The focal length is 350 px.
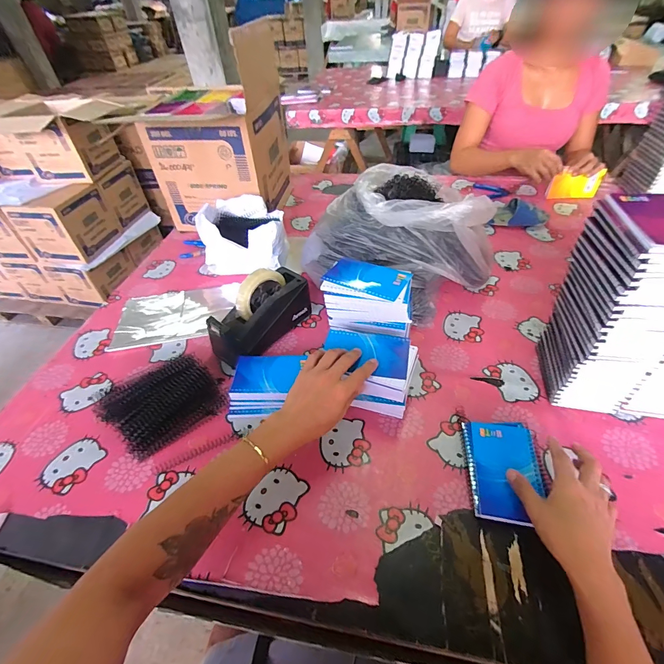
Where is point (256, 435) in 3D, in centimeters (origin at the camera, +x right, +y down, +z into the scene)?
(-9.3, 12.7, 42.8)

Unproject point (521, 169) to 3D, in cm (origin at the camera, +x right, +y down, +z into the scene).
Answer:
(56.0, -48.2, 103.2)

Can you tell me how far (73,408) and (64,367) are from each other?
120 mm

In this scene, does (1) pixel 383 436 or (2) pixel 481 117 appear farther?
(2) pixel 481 117

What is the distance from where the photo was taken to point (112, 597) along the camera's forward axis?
292 mm

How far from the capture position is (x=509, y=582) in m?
0.406

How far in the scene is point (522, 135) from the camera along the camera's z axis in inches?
45.10

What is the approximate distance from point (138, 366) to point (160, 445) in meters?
0.200

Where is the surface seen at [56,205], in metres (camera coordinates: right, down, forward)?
(-1.404, -0.645, 1.775)

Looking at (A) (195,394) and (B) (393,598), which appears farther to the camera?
(A) (195,394)

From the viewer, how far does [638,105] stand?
5.611 feet

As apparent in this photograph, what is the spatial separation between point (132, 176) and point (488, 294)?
2.305m

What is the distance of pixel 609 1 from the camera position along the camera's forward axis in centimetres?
95.3

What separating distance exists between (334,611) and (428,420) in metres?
0.281

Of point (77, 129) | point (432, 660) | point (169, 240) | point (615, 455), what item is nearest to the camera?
point (432, 660)

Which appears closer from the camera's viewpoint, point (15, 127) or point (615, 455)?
point (615, 455)

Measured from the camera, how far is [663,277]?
378 mm

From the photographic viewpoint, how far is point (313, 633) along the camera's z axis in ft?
1.282

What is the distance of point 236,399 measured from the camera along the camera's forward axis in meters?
0.581

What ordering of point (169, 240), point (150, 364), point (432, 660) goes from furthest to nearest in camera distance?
1. point (169, 240)
2. point (150, 364)
3. point (432, 660)

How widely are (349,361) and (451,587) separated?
11.59 inches

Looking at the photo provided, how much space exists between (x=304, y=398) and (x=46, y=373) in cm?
55.9

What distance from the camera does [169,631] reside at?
3.821 ft
